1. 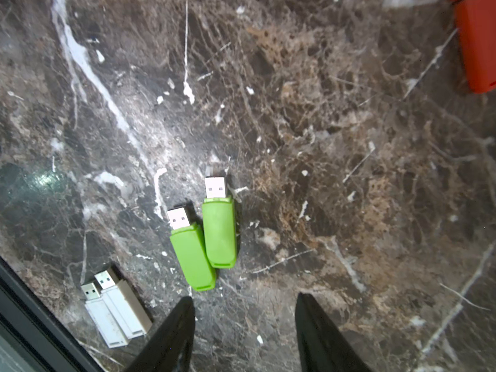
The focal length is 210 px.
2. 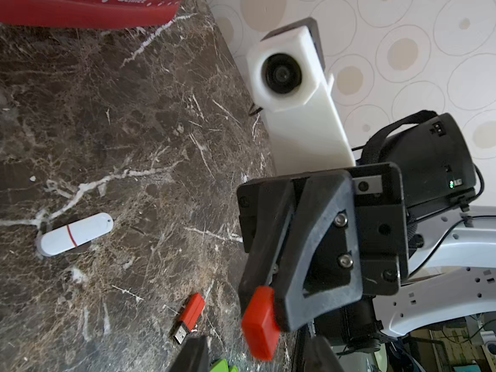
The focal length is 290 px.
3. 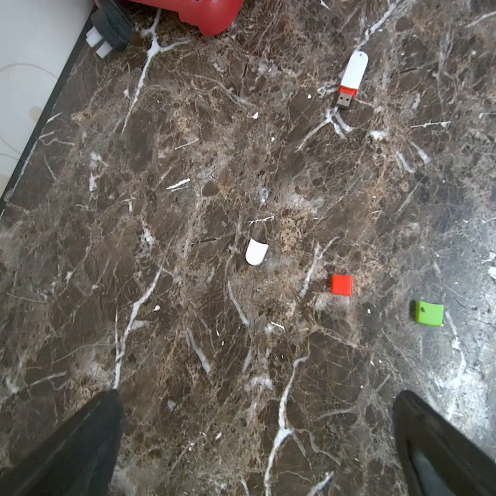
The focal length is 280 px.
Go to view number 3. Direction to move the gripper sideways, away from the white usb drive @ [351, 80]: left.
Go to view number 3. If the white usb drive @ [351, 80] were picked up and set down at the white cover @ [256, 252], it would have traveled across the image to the left.
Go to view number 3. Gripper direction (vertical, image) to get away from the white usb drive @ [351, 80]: down.
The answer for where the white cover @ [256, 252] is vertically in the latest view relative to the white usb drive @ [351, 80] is down.
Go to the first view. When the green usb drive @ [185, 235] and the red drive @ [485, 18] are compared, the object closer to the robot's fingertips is the green usb drive.
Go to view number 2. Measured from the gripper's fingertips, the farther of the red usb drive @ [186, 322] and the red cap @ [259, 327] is the red usb drive.
